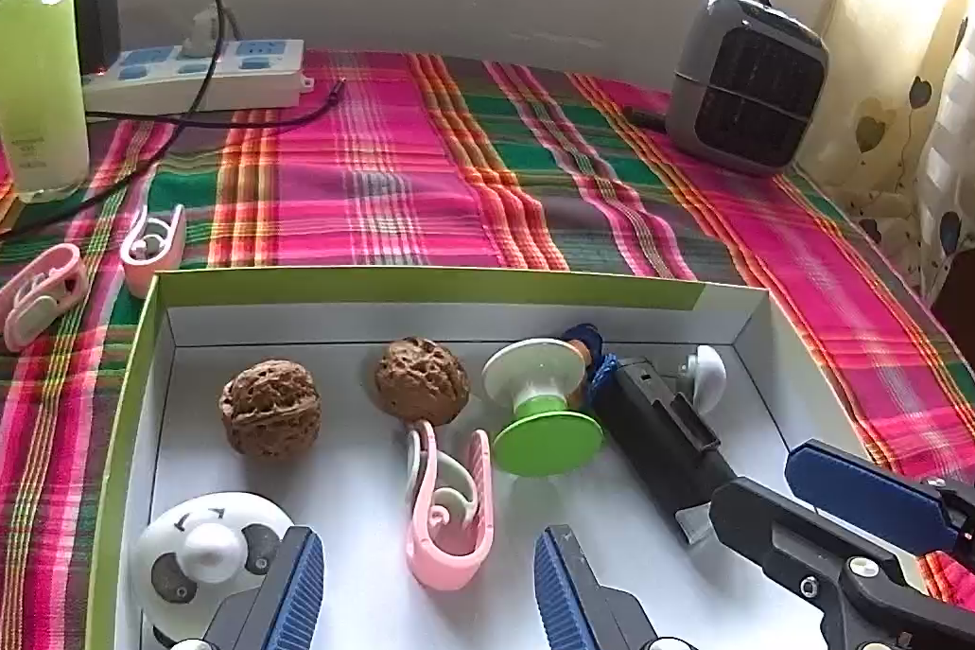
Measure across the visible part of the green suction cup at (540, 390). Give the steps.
Physical size ≈ 4.2 cm
Edge pixels: (534, 339), (551, 475)
Size in pixels = √((551 − 534)² + (475 − 339)²) = 137 px
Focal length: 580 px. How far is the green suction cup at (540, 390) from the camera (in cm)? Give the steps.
Distance = focal length × physical size / size in pixels = 580 × 4.2 / 137 = 17.8 cm
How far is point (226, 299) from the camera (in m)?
0.18
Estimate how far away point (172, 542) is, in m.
0.13
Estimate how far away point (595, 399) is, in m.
0.20
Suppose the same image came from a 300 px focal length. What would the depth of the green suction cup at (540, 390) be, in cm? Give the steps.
Distance = focal length × physical size / size in pixels = 300 × 4.2 / 137 = 9.2 cm
